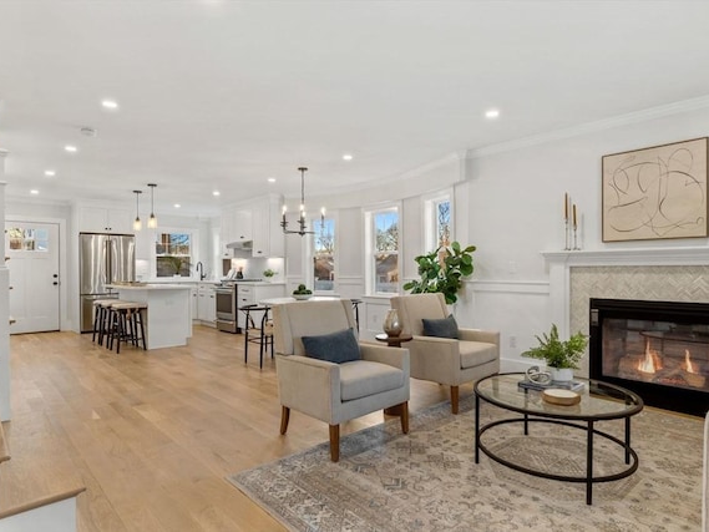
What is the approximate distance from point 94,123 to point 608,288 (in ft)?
16.8

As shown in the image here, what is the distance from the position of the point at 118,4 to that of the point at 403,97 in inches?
80.5

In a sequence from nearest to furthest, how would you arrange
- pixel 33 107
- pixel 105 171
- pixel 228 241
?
pixel 33 107
pixel 105 171
pixel 228 241

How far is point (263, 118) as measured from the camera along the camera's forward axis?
407cm

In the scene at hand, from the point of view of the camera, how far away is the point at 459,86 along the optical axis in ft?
10.9

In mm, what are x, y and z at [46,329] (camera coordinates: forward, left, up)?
(8359, 5778, -1193)

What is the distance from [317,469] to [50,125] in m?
4.09

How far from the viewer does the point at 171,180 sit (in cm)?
677

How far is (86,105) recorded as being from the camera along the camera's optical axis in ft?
12.3

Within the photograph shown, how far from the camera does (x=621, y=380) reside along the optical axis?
394cm

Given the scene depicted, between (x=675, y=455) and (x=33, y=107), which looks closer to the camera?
(x=675, y=455)

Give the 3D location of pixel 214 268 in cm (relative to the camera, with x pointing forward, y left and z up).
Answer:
(1042, 331, -6)

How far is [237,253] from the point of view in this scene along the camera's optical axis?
906 centimetres

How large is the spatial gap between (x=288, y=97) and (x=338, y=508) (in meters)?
2.98

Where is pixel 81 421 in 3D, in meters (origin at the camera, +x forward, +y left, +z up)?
(3.42, 2.10, -1.20)

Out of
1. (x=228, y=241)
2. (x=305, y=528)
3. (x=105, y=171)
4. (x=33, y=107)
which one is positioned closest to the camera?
(x=305, y=528)

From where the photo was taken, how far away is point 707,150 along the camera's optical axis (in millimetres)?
3433

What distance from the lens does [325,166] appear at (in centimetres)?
592

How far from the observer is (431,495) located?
2266 mm

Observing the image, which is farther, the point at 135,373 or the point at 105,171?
the point at 105,171

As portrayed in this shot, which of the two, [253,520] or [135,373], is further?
[135,373]

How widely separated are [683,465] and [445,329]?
75.9 inches

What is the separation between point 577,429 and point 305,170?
4558 mm
